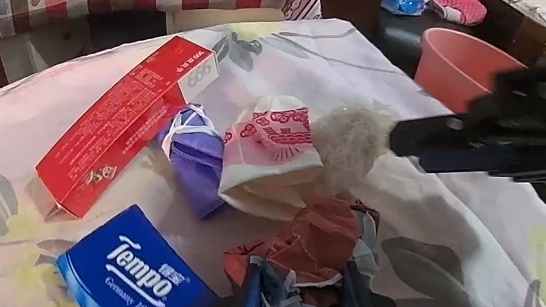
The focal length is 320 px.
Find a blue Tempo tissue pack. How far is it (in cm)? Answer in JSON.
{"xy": [136, 282], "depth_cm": 11.9}
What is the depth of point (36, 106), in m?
0.207
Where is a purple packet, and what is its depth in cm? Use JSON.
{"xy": [195, 158], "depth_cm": 18.0}
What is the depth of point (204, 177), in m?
0.178
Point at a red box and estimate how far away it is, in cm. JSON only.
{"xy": [126, 127], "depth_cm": 16.5}
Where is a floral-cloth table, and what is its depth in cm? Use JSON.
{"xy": [435, 225], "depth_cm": 19.7}
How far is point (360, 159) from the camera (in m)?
0.185
